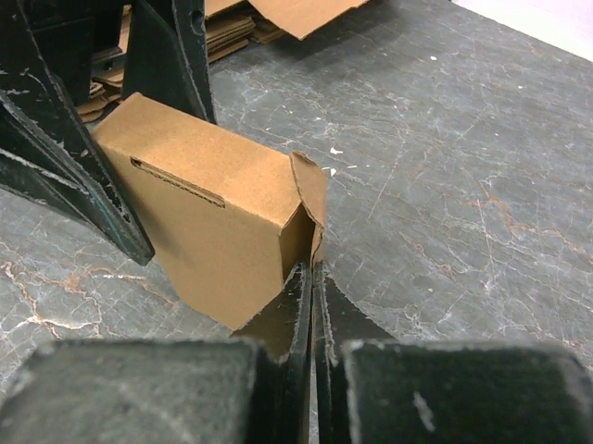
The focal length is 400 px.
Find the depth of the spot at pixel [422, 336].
0.236 meters
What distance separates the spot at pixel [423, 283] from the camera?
0.259 meters
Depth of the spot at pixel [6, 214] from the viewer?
0.288 meters
